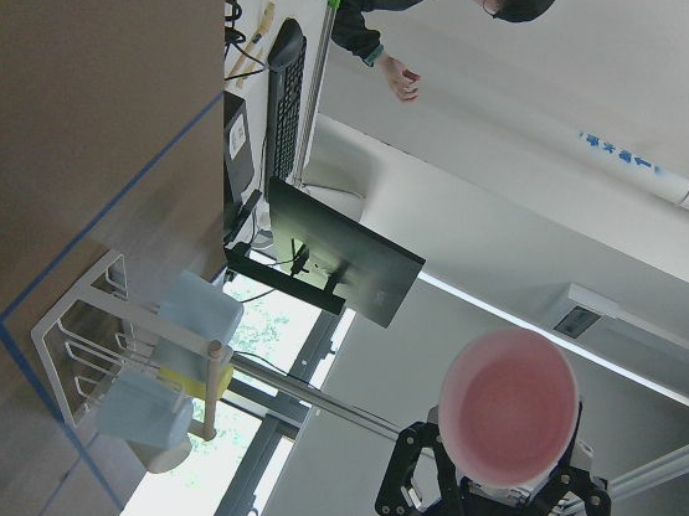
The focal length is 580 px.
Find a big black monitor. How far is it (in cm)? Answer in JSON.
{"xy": [327, 249], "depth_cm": 115.8}
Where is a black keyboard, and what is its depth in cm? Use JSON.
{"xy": [287, 53], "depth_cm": 114.8}
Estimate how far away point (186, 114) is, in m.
0.699
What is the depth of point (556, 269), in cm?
259.6
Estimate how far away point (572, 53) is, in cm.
255.3
